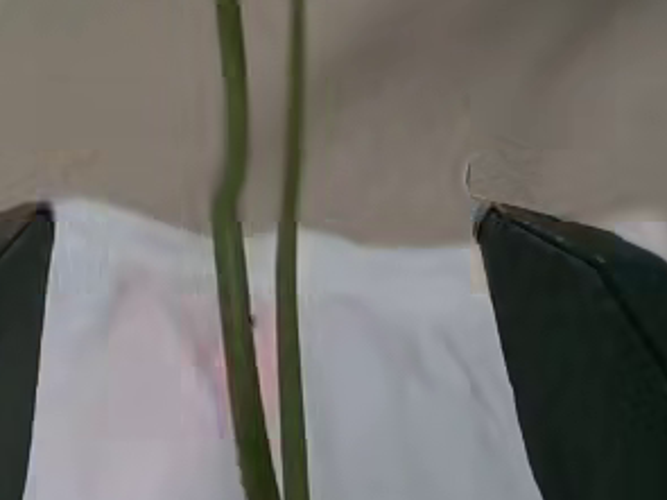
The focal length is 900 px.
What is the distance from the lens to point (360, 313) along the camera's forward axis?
321mm

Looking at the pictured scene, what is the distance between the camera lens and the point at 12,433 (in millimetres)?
76

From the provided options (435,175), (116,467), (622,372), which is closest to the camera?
(622,372)

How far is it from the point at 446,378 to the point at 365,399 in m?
0.027

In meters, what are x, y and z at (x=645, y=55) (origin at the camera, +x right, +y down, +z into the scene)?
(0.133, -0.085, 0.404)

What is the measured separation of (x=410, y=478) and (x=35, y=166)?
230 millimetres

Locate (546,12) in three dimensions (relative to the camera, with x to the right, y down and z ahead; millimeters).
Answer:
(98, -112, 433)

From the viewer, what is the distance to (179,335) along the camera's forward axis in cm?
32.2

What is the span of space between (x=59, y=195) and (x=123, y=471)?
15.1cm

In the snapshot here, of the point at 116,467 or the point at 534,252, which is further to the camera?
the point at 116,467

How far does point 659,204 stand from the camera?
1.140 feet

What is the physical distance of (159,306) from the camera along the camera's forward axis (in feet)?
1.092

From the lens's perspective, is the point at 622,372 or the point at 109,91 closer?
the point at 622,372

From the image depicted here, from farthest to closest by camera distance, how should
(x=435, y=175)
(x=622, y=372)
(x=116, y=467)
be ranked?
(x=435, y=175)
(x=116, y=467)
(x=622, y=372)

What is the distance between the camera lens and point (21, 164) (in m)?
0.403

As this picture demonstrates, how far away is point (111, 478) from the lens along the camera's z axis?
0.280 m

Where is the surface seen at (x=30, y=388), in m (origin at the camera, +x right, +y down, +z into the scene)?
(-0.030, 0.014, 0.085)

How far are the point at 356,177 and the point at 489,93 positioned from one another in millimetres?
74

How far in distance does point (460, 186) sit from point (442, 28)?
0.351 feet

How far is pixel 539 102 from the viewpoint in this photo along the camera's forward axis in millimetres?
392

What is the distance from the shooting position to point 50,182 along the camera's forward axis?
39.2 centimetres

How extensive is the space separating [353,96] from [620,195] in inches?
4.82

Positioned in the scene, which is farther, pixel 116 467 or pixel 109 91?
pixel 109 91
